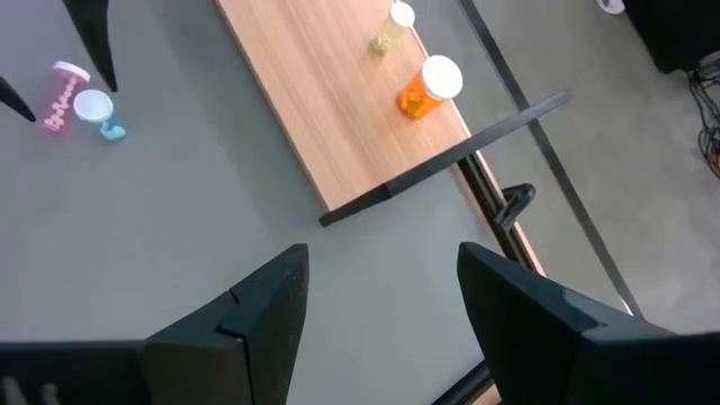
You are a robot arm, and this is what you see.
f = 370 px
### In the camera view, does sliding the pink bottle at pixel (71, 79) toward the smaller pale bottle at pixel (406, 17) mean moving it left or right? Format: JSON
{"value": "right"}

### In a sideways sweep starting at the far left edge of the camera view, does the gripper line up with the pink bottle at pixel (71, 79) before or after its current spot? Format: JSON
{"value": "before"}

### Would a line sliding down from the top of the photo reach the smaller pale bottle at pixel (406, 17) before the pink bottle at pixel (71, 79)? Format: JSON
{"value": "yes"}

